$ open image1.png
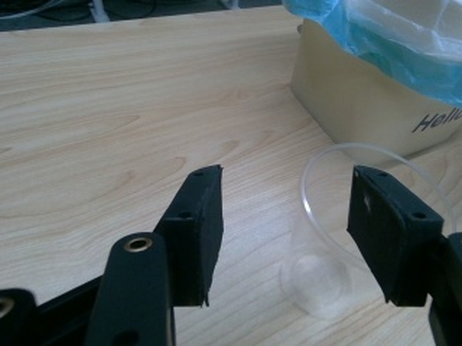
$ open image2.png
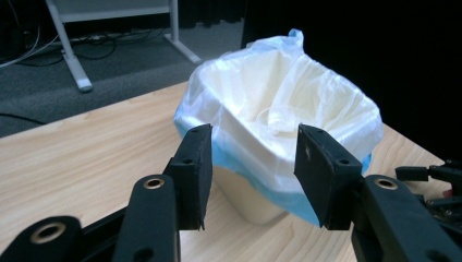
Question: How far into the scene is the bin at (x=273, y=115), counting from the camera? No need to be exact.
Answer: About 35 centimeters.

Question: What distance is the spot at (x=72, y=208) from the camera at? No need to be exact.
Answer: About 28 centimeters.

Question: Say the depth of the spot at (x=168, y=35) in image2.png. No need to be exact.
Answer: About 197 centimeters.

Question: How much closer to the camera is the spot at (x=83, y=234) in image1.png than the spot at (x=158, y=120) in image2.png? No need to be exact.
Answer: 19 centimeters.

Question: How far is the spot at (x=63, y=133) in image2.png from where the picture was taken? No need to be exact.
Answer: About 35 centimeters.

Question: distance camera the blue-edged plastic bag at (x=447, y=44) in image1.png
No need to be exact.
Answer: About 17 centimeters.

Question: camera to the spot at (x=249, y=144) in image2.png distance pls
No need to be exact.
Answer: About 21 centimeters.

